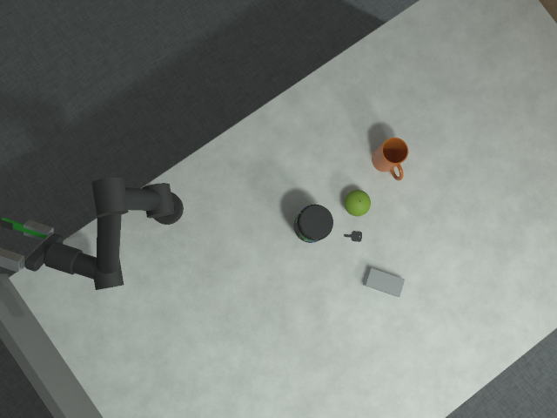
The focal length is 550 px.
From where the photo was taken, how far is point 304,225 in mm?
1282

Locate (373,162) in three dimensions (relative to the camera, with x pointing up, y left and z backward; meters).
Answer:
(0.121, -0.248, -1.423)

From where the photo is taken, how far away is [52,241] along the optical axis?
4.034 feet

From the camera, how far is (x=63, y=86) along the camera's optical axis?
2.078 meters

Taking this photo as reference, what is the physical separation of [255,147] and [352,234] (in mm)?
337

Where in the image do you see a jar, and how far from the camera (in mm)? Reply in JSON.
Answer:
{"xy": [313, 223], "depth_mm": 1284}

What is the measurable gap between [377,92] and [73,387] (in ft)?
3.466

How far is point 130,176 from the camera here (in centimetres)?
205.4

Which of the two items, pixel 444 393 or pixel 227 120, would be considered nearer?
pixel 444 393

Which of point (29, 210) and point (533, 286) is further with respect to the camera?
point (29, 210)

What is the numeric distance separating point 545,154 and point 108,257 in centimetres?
115.2

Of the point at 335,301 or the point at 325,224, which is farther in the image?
the point at 335,301

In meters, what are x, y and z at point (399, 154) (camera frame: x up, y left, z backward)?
(0.140, -0.312, -1.402)

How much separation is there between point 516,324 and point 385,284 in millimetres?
365

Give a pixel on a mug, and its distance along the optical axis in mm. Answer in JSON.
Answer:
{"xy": [393, 154], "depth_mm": 1440}

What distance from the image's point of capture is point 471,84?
148.3 centimetres

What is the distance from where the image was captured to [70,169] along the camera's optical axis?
2042 millimetres

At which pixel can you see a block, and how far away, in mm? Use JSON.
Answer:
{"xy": [384, 282], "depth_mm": 1370}

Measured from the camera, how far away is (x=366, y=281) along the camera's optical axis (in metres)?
1.367

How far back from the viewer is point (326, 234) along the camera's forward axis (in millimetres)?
1285
